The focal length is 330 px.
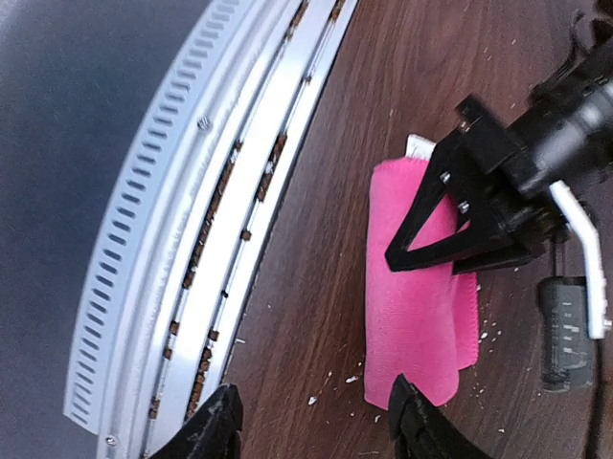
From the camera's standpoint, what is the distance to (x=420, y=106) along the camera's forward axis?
0.800 feet

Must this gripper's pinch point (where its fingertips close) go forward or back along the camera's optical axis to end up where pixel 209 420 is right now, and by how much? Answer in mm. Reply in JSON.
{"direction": "back", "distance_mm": 23}

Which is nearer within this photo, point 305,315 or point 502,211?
point 502,211

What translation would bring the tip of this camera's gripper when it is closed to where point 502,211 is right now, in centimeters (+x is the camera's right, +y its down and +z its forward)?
(8.6, -6.2, 3.9)

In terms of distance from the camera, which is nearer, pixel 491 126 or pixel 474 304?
pixel 491 126

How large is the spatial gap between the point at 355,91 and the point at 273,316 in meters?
0.183

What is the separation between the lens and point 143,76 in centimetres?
23.1

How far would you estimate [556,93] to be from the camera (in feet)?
0.400

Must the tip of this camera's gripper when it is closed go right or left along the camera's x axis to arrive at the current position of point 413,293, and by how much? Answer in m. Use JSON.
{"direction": "right", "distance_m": 0.057}

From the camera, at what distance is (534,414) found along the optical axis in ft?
0.719

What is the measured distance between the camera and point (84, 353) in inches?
8.07

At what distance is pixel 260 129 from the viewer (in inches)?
9.23

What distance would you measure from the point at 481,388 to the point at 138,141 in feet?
1.124

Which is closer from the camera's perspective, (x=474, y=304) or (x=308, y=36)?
(x=474, y=304)

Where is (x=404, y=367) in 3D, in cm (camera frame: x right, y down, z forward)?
(5.5, 8.3, 17.4)

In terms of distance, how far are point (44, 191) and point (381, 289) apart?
11.22 inches

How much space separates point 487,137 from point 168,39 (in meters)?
0.265

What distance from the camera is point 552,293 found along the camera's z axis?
11.4 centimetres

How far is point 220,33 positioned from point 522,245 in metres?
0.274

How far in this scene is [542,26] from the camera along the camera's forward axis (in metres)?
0.268

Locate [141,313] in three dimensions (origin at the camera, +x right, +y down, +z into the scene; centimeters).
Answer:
(-12.6, 6.3, 21.3)

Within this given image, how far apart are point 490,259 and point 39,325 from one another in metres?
0.350

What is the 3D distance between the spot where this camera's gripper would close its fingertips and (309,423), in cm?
15.2

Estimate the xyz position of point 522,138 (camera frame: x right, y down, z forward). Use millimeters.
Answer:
(103, -44, 132)

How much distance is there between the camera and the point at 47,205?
215mm
